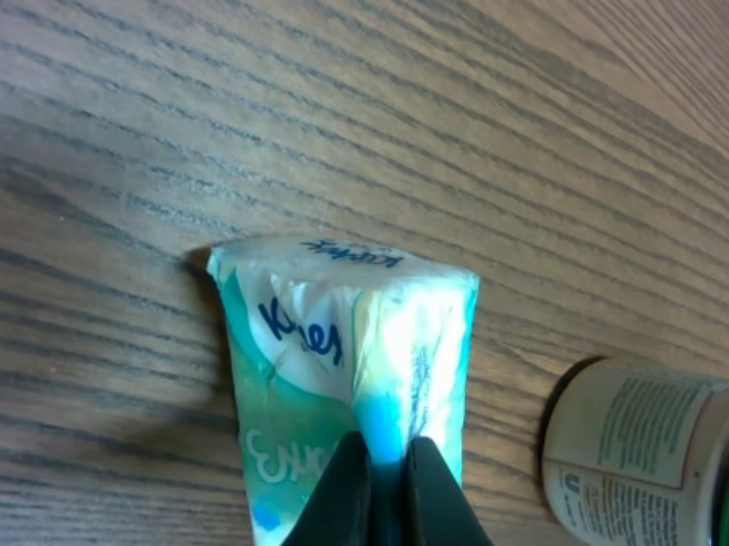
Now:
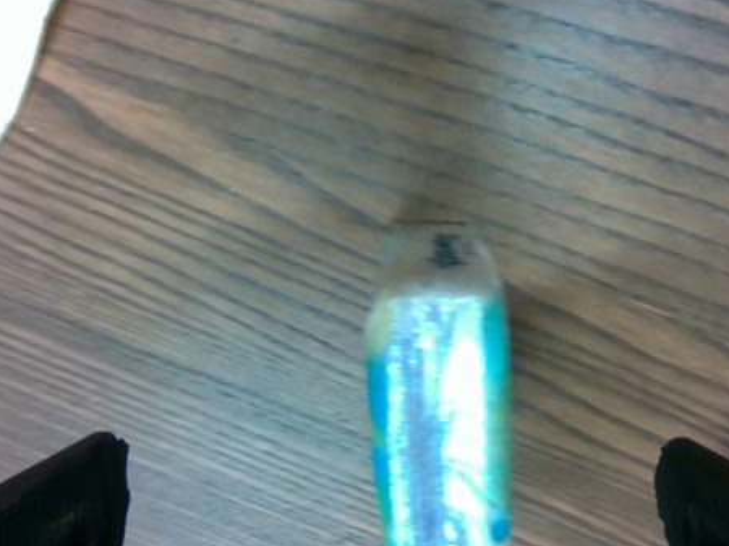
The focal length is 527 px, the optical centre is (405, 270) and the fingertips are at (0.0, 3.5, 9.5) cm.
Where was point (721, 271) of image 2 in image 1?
[499, 284]
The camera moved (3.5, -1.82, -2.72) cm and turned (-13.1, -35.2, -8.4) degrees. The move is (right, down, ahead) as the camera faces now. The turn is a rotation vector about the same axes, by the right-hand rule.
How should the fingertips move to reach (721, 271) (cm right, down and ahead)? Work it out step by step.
In image 1: (499, 284)
Lens distortion: small
Without the rotation = (499, 284) rotated by (13.1, 35.2, 8.4) degrees = (952, 190)
Parallax in x = 952 - 721 = 231 px
Pixels from centre = 952 - 405 = 547 px
Depth = (focal length * move right - pixels from centre * move ahead) / parallax = (527 * 3.5 - 547 * (-2.72)) / 231 = (1844.5 - (-1487.84)) / 231 = 3332.34 / 231 = 14.4 cm
Right of the camera = (x - centre x) * depth / focal length = (721 - 405) * 14.4 / 527 = 8.6 cm
Down from the camera = (y - centre y) * depth / focal length = (271 - 270) * 14.4 / 527 = 0.0 cm
Offset = (right, down, depth) - fingertips = (8.6, 0.0, 14.4) - (0.0, 3.5, 9.5) = (8.6, -3.5, 4.9) cm
Between the fingers? no
